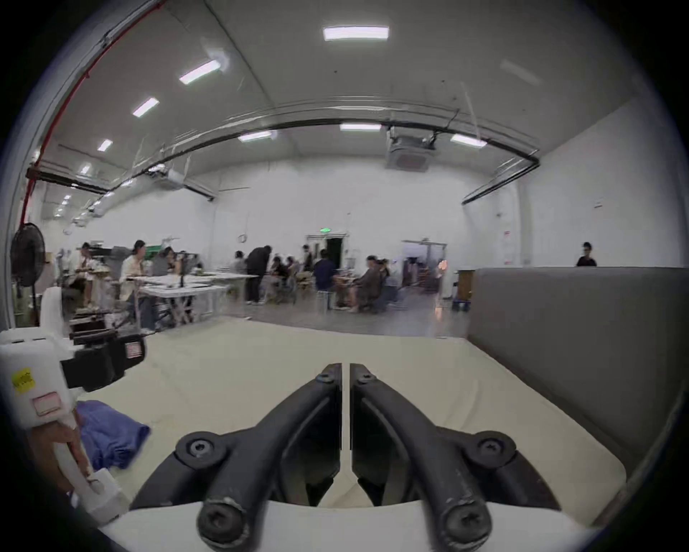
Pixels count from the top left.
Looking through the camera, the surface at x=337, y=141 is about 241 in away.
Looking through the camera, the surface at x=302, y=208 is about 287 in away.
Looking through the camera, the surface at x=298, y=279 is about 217 in away.
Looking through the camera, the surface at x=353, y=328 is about 129 in away.
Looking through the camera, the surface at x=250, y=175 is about 292 in away.
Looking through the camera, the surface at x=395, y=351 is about 43 in away.
